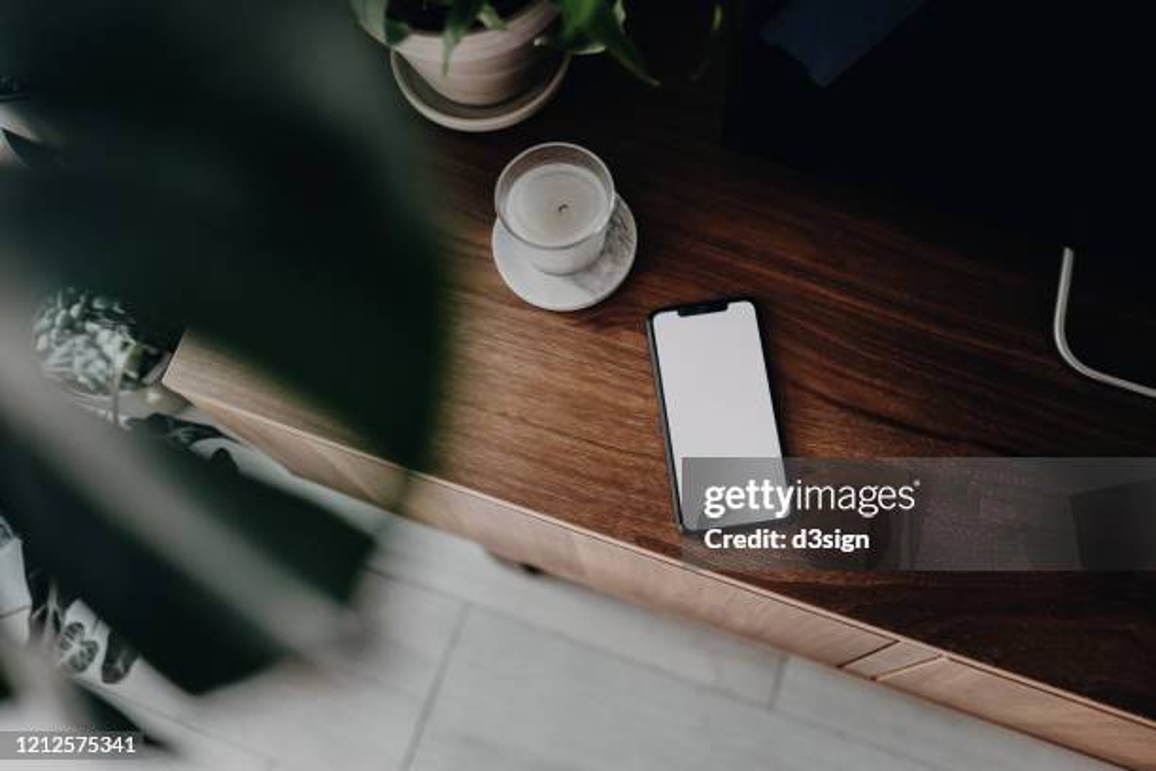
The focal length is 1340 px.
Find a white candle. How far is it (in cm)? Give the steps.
Pixel: (556, 205)
Edge pixels: (507, 210), (609, 199)
Size in the image = √((609 - 507)² + (210 - 199)²) = 103 px
Actual size ≈ 6.5 cm
Distance from the camera = focal length × actual size / size in the image = 1340 × 6.5 / 103 = 84.6 cm
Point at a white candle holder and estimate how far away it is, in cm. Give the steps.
Pixel: (561, 227)
Edge pixels: (541, 144), (578, 307)
Size in the image = √((578 - 541)² + (307 - 144)²) = 167 px
Actual size ≈ 10.5 cm
Distance from the camera = focal length × actual size / size in the image = 1340 × 10.5 / 167 = 84.3 cm
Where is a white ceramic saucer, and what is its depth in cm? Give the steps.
Pixel: (473, 112)
Edge pixels: (403, 95), (552, 97)
Size in the image = √((552 - 403)² + (97 - 95)²) = 149 px
Actual size ≈ 9.7 cm
Distance from the camera = focal length × actual size / size in the image = 1340 × 9.7 / 149 = 87.2 cm
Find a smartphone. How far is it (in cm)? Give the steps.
Pixel: (713, 392)
Edge pixels: (707, 303), (714, 524)
Size in the image = √((714 - 707)² + (524 - 303)²) = 221 px
Actual size ≈ 14.0 cm
Distance from the camera = focal length × actual size / size in the image = 1340 × 14.0 / 221 = 84.9 cm
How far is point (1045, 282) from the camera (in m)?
0.861
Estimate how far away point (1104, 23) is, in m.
0.692
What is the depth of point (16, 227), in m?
1.140
